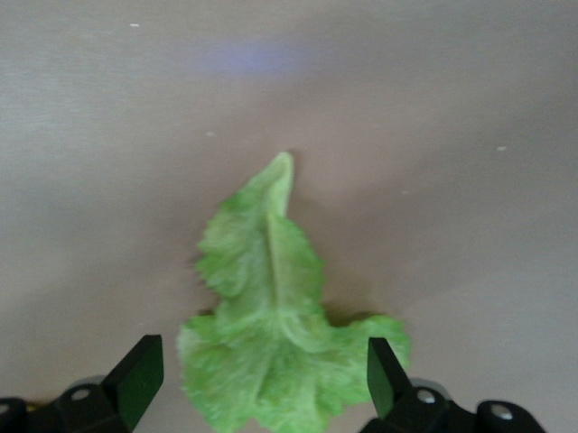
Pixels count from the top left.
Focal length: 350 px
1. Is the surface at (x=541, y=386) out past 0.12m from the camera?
Yes.
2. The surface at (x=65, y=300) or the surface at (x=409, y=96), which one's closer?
The surface at (x=409, y=96).
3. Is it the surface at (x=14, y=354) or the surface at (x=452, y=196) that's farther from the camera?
The surface at (x=14, y=354).
